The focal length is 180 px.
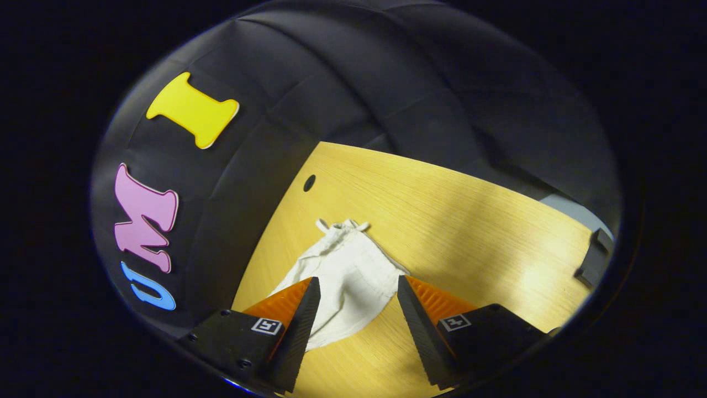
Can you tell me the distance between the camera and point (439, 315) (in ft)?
0.229

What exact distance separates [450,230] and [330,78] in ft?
1.961

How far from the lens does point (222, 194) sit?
416 mm

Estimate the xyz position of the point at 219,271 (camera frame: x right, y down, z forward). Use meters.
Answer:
(-0.486, 0.276, 0.456)

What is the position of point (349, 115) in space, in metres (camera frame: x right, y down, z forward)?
(-0.017, -0.356, 0.563)

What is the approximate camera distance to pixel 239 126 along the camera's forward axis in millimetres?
369

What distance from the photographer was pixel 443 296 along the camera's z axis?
3.50 inches

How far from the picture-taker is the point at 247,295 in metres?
0.405

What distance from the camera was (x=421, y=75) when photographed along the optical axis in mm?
412

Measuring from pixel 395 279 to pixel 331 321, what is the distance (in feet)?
0.368

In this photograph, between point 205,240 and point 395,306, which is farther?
point 205,240

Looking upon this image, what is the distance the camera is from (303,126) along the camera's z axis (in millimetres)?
500

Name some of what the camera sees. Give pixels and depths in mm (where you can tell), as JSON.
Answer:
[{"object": "drawstring", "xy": [364, 227], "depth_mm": 226}, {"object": "trousers", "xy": [348, 265], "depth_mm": 218}, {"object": "dark block", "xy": [594, 257]}]

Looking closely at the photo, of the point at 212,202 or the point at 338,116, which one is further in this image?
the point at 338,116

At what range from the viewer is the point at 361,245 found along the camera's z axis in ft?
0.715

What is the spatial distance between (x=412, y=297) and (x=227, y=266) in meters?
0.643

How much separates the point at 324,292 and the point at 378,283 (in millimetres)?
88

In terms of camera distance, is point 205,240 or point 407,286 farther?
point 205,240
